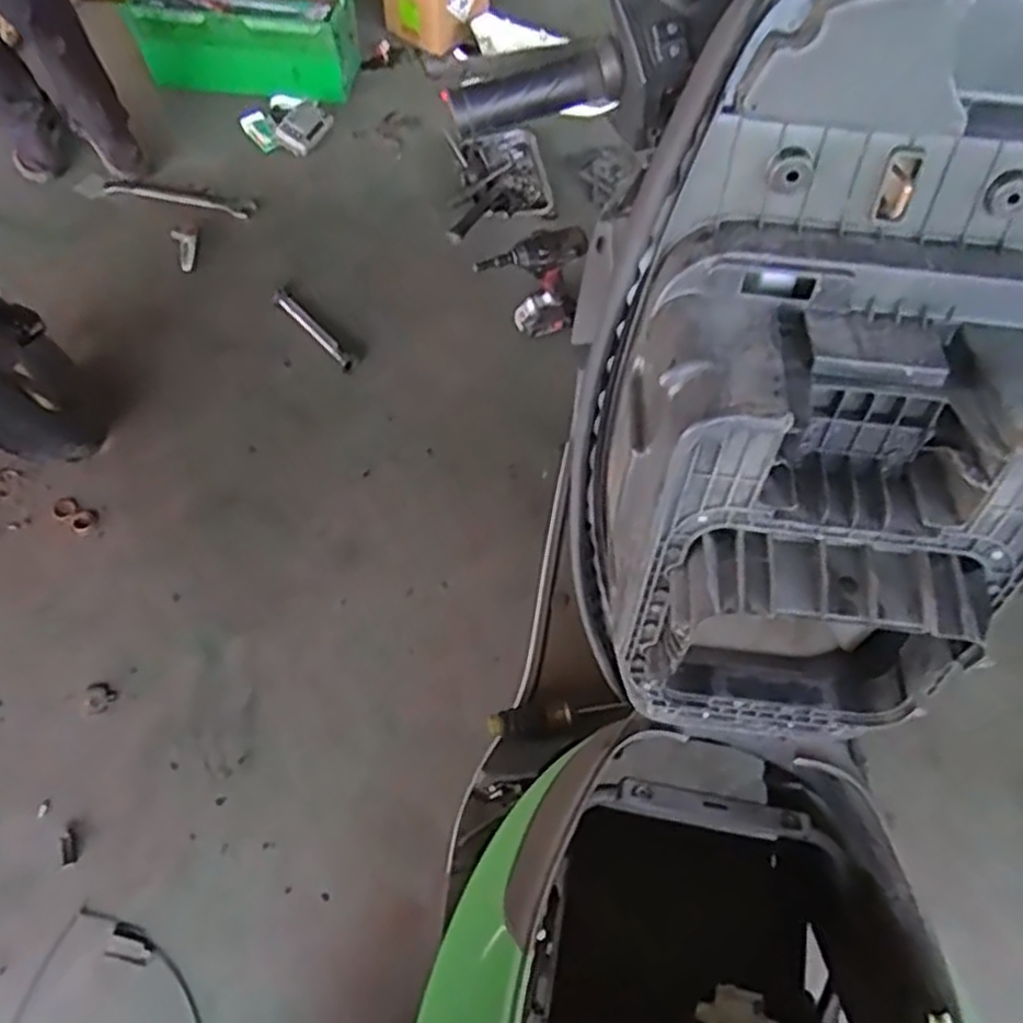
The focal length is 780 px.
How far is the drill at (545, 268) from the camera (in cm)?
167.4
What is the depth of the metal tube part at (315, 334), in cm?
174.5
